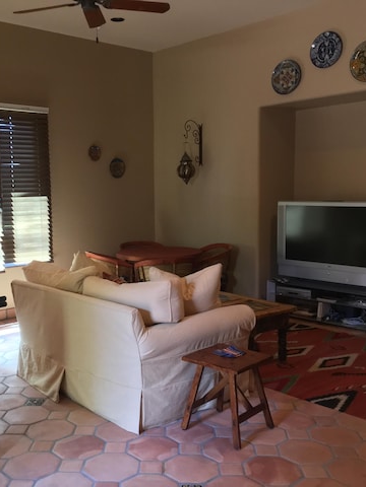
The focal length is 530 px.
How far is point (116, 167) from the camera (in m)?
6.430
